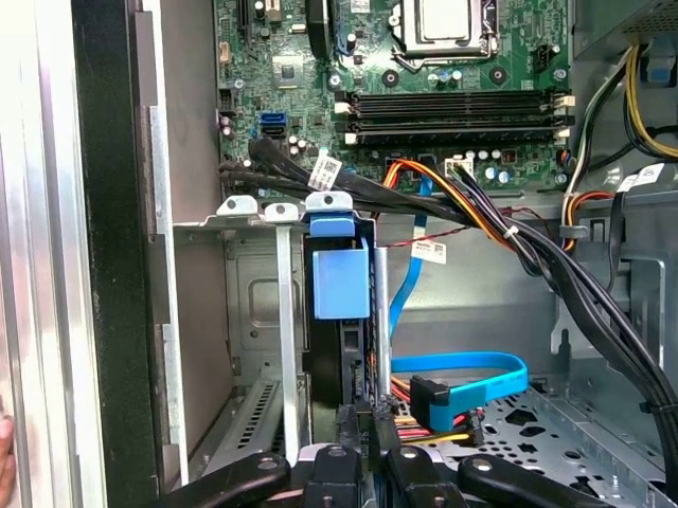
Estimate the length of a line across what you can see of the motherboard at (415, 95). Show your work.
Actual span ≈ 23.4 cm
Edge pixels: (219, 95), (569, 95)
Apparent span = 569 - 219 = 350 px
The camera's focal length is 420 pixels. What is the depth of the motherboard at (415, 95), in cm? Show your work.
Distance = focal length * actual span / apparent span = 420 * 23.4 / 350 = 28.1 cm
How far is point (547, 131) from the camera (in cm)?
26.8
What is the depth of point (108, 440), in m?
0.145
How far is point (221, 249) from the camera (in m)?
0.306
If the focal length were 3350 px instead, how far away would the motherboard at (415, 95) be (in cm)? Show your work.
Distance = focal length * actual span / apparent span = 3350 * 23.4 / 350 = 224.0 cm
